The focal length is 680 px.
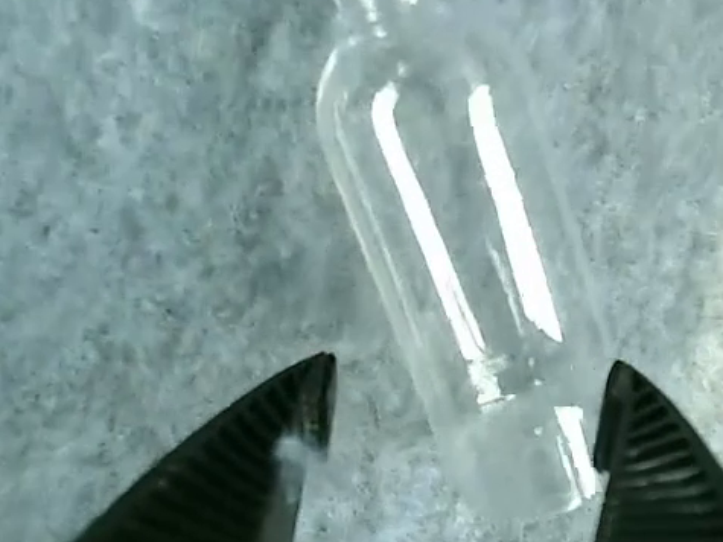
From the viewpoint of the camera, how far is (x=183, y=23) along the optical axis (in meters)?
0.136

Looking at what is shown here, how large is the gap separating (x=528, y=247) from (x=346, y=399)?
0.182 feet

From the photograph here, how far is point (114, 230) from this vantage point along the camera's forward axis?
14.3 cm

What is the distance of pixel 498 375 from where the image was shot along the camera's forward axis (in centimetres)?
16.6

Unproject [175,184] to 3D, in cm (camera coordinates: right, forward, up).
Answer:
(-3.8, 14.3, 1.8)

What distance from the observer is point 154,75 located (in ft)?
0.450

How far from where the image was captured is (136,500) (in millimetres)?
90

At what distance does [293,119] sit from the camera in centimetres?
14.4

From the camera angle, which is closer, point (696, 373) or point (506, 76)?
point (506, 76)

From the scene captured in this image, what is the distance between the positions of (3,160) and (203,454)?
0.251 ft

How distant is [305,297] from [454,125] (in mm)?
50

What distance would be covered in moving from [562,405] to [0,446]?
128mm

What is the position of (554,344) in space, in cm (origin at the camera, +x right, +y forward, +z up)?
(4.7, 16.6, -1.8)

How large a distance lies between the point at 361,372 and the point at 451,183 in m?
0.048

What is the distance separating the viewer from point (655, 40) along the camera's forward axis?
15.3 cm

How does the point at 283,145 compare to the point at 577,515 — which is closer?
the point at 283,145

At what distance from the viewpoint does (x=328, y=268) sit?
152mm

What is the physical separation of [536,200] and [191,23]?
3.29 inches

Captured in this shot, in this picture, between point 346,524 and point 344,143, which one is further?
point 346,524

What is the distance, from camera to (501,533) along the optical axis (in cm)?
17.6

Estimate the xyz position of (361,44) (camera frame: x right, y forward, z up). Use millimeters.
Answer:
(0, 143, 47)
